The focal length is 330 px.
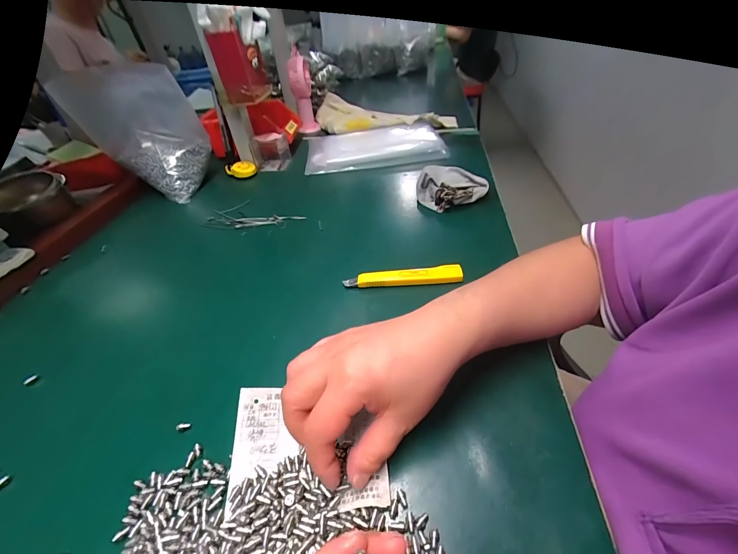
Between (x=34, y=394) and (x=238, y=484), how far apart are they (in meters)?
0.24

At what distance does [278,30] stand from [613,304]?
0.90 metres

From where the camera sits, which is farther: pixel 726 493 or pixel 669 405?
pixel 669 405

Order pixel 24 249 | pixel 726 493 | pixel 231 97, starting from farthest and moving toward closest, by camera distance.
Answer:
pixel 231 97
pixel 24 249
pixel 726 493

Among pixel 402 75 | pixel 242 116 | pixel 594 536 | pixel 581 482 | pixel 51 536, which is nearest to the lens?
pixel 594 536

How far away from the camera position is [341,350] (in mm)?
217

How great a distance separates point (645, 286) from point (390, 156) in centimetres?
46.3

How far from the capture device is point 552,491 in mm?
210

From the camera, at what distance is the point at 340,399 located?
197mm

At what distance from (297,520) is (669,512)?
0.672 ft

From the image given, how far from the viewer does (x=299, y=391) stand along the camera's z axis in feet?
0.69

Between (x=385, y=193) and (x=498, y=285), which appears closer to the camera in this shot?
(x=498, y=285)

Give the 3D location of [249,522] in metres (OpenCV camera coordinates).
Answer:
(-0.075, 0.154, 0.206)

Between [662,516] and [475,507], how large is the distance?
0.10m

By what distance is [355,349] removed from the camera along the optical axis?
21.4cm

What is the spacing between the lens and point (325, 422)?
19.7cm

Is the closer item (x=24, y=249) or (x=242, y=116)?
(x=24, y=249)

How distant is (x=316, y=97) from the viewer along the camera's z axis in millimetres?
912

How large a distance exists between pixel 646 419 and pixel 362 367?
0.589 ft

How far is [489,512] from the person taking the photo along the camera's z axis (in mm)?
206

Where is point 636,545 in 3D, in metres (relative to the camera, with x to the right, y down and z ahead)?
(0.146, 0.147, 0.180)

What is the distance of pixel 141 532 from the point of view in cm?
21.0

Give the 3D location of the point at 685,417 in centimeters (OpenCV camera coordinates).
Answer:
(18.2, 8.1, 18.9)
